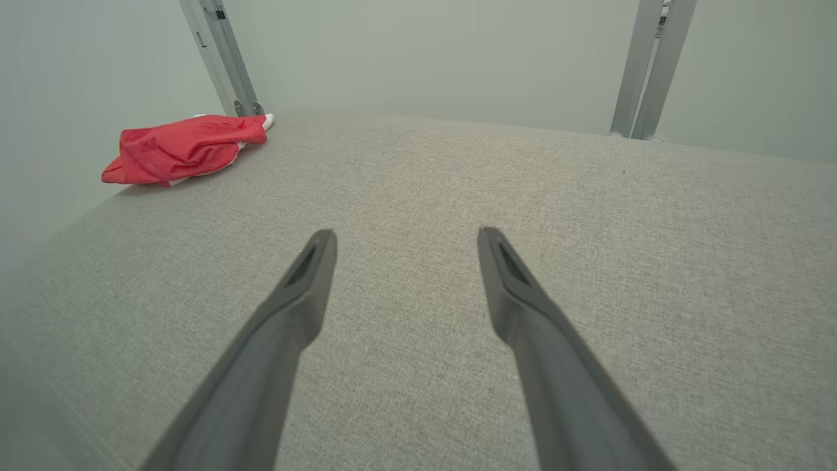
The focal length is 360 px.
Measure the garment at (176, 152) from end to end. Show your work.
Physical size ≈ 20.9 cm
Opposite edges: (108, 166), (265, 134)
Size in the image = √((265 − 108)² + (166 − 134)²) = 160 px
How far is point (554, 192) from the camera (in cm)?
31.4
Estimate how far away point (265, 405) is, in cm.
6.1
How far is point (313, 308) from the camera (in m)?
0.08
